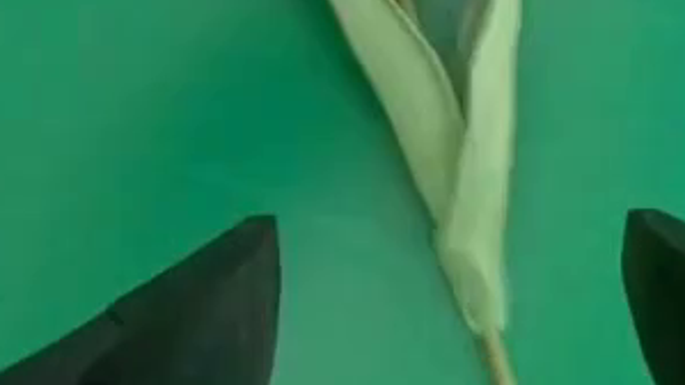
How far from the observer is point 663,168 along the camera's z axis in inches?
7.63

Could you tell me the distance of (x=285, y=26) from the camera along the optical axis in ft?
0.584

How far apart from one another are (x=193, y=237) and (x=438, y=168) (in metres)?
0.063

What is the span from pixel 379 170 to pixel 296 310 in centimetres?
4.2

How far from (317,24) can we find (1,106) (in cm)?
7.8

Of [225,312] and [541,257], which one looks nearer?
[225,312]

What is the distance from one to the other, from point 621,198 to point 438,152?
0.055 m

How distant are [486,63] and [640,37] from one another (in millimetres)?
44

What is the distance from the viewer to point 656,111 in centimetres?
19.0

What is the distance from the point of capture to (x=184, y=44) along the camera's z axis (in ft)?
0.581

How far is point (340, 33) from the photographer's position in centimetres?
17.8

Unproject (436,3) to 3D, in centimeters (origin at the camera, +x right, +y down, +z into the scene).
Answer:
(2.3, -4.7, 17.9)

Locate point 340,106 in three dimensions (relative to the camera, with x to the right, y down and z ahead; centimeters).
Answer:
(0.0, -2.2, 18.3)

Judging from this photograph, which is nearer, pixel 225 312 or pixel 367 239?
pixel 225 312

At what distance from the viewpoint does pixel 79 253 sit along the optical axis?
186 mm

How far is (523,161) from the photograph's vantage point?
190 mm

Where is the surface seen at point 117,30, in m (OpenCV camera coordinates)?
(-0.053, -0.039, 0.175)

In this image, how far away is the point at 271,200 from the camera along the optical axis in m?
0.187

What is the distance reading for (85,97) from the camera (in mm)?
178

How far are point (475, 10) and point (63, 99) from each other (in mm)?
102

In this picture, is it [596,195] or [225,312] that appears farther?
[596,195]
